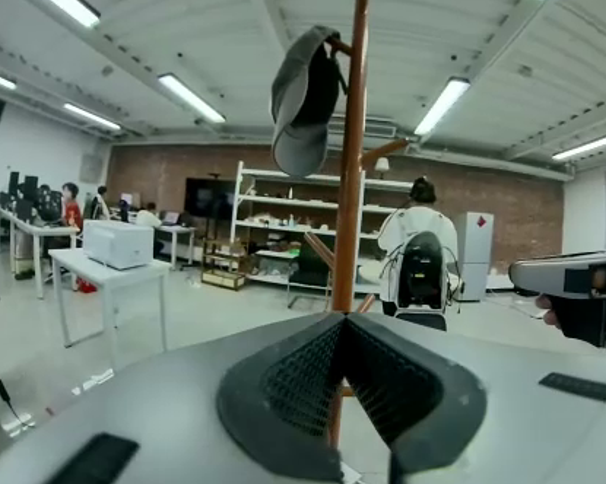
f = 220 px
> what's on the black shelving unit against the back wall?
the big shelving unit is white, not black
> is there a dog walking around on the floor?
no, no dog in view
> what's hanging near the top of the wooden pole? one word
cap
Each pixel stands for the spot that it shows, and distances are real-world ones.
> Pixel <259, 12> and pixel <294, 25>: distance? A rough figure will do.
Approximately 0.4 m.
